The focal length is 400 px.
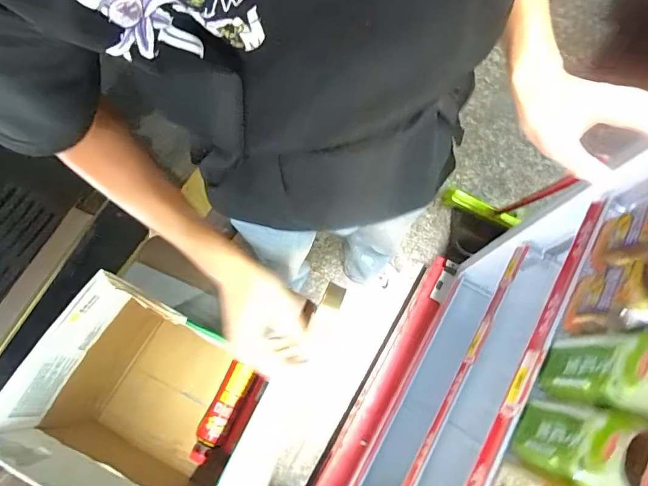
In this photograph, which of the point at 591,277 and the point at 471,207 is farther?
the point at 471,207

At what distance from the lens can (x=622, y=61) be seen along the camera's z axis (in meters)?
1.89

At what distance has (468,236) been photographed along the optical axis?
1465 mm

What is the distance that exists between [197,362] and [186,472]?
23.6 cm

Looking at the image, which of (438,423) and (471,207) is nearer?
(438,423)

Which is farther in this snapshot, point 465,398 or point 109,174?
point 465,398

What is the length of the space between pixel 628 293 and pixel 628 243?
8.5 cm

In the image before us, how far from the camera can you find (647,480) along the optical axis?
0.28m

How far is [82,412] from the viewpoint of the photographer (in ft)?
2.75

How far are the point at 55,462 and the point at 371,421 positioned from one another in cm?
80.2

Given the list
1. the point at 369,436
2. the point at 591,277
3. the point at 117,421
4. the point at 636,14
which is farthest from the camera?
the point at 636,14

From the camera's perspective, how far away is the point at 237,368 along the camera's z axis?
35.29 inches

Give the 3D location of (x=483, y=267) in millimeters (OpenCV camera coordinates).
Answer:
(463, 72, 1163)

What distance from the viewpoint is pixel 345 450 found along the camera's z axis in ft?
3.79

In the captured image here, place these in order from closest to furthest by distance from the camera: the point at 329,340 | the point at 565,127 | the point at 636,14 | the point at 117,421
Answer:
the point at 565,127
the point at 117,421
the point at 329,340
the point at 636,14

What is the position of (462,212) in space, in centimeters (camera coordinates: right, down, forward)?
(52.7, -11.5, 152.7)

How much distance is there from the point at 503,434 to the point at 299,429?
3.204ft

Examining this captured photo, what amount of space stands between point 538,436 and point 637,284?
7.93 inches

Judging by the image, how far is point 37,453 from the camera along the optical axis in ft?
1.99

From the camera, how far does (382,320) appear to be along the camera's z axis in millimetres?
1519

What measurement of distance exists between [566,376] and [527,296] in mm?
495

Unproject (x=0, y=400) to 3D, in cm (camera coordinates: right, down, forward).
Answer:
(-47.3, 23.1, 58.5)

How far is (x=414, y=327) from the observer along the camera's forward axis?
124.7 centimetres
